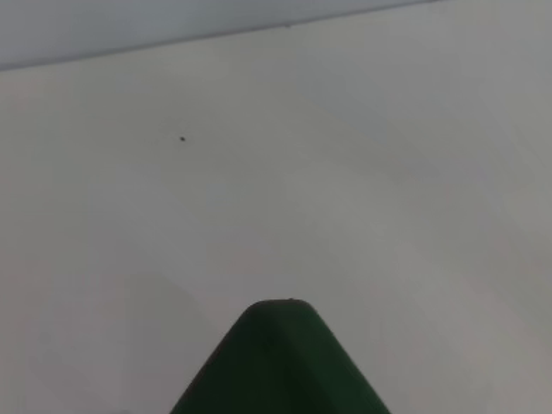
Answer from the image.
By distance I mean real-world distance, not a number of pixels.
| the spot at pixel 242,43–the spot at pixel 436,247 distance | 16.1 cm |
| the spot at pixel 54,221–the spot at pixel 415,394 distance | 14.6 cm |
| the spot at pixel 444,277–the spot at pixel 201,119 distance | 13.0 cm |
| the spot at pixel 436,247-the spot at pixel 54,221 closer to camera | the spot at pixel 54,221 |
